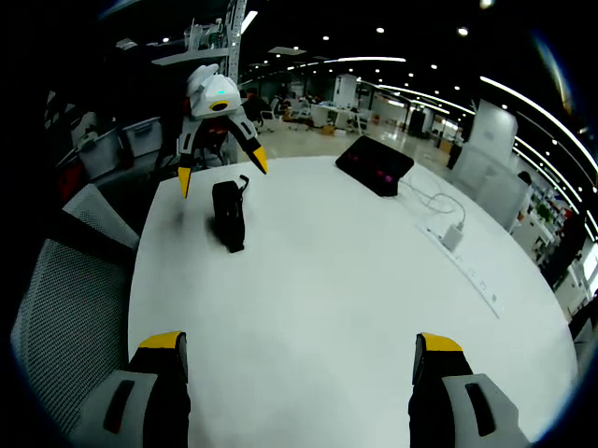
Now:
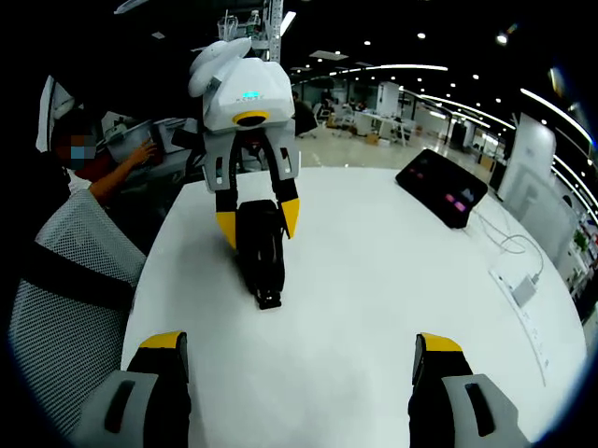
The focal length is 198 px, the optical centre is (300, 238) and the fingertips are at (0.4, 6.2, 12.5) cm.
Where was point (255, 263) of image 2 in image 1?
[225, 221]
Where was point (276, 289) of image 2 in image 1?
[241, 237]
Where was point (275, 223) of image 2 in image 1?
[237, 195]
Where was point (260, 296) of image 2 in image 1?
[229, 248]
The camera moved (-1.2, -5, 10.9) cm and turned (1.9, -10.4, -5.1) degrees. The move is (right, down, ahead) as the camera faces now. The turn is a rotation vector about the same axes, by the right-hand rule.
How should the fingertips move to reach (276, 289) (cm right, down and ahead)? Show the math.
Match in image 1: (241, 237)
Lens distortion: small
Without the rotation = (241, 237) rotated by (-1.9, 10.4, 5.1) degrees = (278, 240)
Parallax in y = 240 - 289 = -49 px
Pixels from centre = 240 - 238 = 2 px
Depth = (focal length · move down - pixels from centre · move ahead) / parallax = (198 · (-5) - 2 · 10.9) / (-49) = (-990 - 21.8) / (-49) = -1011.8 / (-49) = 20.6 cm
Right of the camera ≈ -2.6 cm
Down from the camera ≈ 5.5 cm
From the fingertips = (right, down, depth) - fingertips = (-2.6, 5.5, 20.6) - (0.4, 6.2, 12.5) = (-3.0, -0.7, 8.1) cm
Would closing now pinch that exact spot? no
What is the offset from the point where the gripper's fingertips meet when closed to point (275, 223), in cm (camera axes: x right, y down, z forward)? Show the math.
Match in image 1: (237, 195)
Lens distortion: too large to triangulate
Depth by eye ≈ 18.6 cm
Right of the camera = (x - centre x) · depth / focal length = (275 - 300) · 18.6 / 198 = -2.3 cm
Down from the camera = (y - centre y) · depth / focal length = (223 - 238) · 18.6 / 198 = -1.4 cm
From the fingertips = (right, down, depth) - fingertips = (-2.3, -1.4, 18.6) - (0.4, 6.2, 12.5) = (-2.7, -7.6, 6.1) cm
Would closing now pinch that exact spot? no
